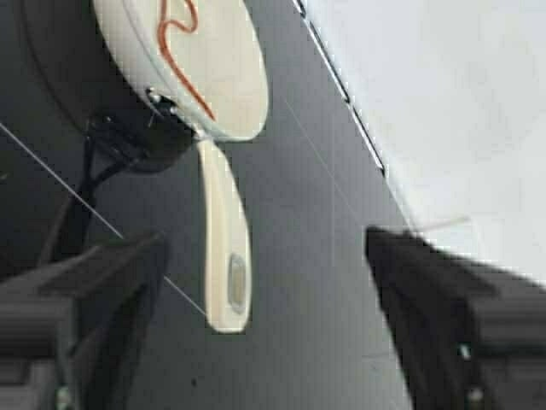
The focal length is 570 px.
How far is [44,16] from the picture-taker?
0.257m

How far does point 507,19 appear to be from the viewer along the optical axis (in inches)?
28.99

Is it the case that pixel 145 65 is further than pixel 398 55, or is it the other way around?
pixel 398 55

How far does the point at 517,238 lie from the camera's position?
3.147ft

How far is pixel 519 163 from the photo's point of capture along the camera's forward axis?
0.861 m

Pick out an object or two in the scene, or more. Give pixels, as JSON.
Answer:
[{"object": "handle", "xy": [226, 257]}]

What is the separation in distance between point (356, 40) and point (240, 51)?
415mm

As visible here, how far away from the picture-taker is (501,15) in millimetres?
737

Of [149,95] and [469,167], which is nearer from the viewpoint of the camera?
[149,95]

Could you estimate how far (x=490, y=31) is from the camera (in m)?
0.748

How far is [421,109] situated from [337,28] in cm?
17.1

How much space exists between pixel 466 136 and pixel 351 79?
0.632ft

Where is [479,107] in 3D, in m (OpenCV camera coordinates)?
(0.293, -0.165, 0.812)

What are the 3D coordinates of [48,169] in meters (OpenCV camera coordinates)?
(-0.091, -0.021, 0.228)

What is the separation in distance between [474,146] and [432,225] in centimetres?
17.0

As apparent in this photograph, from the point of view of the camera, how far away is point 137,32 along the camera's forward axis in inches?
10.93

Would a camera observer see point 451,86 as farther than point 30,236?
Yes

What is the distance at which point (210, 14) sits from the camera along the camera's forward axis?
0.425m
